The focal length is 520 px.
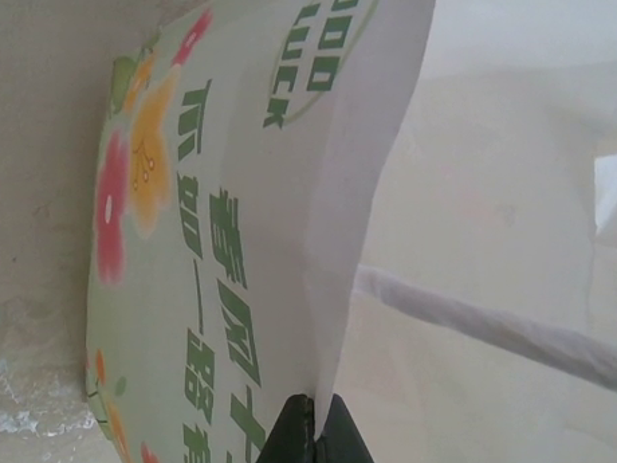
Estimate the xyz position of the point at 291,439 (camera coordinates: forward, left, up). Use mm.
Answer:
(73, 2, -29)

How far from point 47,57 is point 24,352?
0.564ft

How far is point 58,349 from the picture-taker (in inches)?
12.09

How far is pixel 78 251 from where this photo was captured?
1.031 feet

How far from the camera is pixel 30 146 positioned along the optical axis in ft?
0.981

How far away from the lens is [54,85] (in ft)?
1.006

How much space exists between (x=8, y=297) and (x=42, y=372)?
0.048 metres

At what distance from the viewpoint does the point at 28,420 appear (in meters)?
0.297

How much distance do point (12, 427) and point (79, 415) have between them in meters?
0.036

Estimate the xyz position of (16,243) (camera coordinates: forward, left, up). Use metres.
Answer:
(0.295, 0.166, -0.007)

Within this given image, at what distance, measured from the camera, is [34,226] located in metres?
0.300

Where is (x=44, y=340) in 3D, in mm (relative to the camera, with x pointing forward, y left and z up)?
(303, 154, -64)

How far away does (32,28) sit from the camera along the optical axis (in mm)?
300

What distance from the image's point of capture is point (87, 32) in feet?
1.044

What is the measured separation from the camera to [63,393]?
30.8cm
